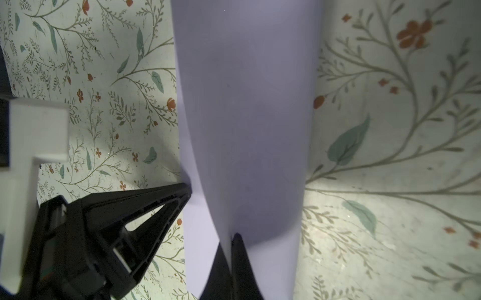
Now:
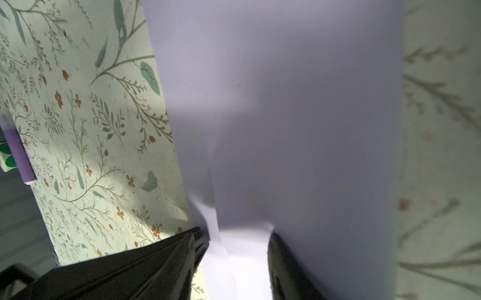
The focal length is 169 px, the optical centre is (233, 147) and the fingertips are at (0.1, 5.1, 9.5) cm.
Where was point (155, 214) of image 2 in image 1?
[152, 181]
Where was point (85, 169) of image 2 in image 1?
[95, 152]
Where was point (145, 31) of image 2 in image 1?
[158, 52]
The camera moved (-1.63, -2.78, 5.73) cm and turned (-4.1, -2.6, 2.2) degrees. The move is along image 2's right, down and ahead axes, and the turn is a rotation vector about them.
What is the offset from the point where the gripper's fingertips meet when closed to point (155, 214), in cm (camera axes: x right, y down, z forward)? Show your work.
Match in image 1: (152, 181)
Lens distortion: small
Corrected for the turn = (152, 181) rotated by (4.1, 2.6, -2.2) degrees = (163, 171)
Shift in y = 171 - 214 = -43 px
Pixels from centre = 171 - 147 = 24 px
Depth = (focal length * move down - pixels from centre * move ahead) / shift = (169 * (-2.78) - 24 * 5.73) / (-43) = (-469.82 - 137.52) / (-43) = -607.34 / (-43) = 14.1 cm
Right of the camera ~ -6.5 cm
Down from the camera ~ 5.3 cm
From the fingertips = (right, down, depth) - fingertips = (-6.5, 5.3, 14.1) - (0.1, 5.1, 9.5) = (-6.6, 0.2, 4.6) cm
Would the fingertips close on that exact spot? no
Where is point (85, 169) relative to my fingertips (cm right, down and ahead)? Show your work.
Match in image 1: (95, 152)
Lens distortion: small
Corrected for the turn = (95, 152) rotated by (4.1, 2.6, -2.2) degrees = (107, 145)
Shift in y = 145 - 169 = -24 px
Pixels from centre = 145 - 147 = -2 px
Depth = (focal length * move down - pixels from centre * move ahead) / shift = (169 * (-2.78) - (-2) * 5.73) / (-24) = (-469.82 - (-11.46)) / (-24) = -458.36 / (-24) = 19.1 cm
Right of the camera = (x - centre x) * depth / focal length = (85 - 233) * 19.1 / 169 = -16.7 cm
Down from the camera = (y - centre y) * depth / focal length = (169 - 147) * 19.1 / 169 = 2.5 cm
From the fingertips = (right, down, depth) - fingertips = (-16.7, 2.5, 19.1) - (0.1, 5.1, 9.5) = (-16.8, -2.6, 9.6) cm
Would the fingertips close on that exact spot? no
